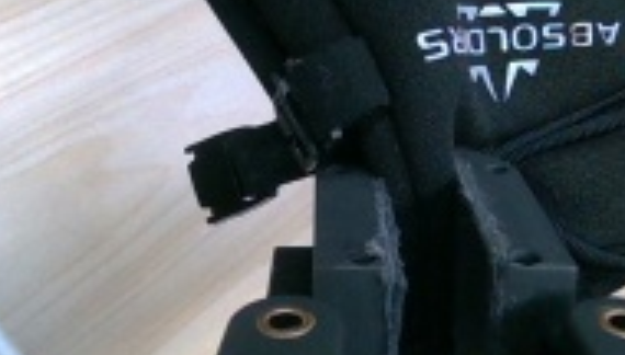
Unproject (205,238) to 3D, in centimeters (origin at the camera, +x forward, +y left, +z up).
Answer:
(25.3, 3.7, -2.1)

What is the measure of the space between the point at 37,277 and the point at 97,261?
0.061 ft

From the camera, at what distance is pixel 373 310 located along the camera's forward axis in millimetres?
75

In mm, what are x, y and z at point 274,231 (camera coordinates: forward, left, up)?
(262, 13, -20)

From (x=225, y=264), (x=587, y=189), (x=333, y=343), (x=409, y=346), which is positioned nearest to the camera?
(x=333, y=343)

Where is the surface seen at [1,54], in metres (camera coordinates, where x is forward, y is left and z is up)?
(0.261, 0.111, 0.044)

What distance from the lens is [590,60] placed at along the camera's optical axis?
0.111m

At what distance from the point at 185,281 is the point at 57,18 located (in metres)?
0.113

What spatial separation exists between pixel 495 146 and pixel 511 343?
0.040m

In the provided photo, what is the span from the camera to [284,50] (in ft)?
0.316

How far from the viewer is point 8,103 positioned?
254 mm

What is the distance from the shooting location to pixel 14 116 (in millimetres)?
252

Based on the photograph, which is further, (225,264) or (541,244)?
(225,264)

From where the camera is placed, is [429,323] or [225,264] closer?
[429,323]

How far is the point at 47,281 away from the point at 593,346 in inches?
7.86

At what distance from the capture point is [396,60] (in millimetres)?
97

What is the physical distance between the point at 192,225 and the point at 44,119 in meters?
0.064

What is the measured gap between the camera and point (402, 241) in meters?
0.095

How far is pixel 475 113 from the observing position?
4.05 inches

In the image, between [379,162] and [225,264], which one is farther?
[225,264]

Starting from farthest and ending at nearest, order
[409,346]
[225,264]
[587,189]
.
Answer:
[225,264]
[587,189]
[409,346]

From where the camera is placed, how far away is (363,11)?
0.096 m

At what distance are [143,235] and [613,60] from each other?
17.5 cm
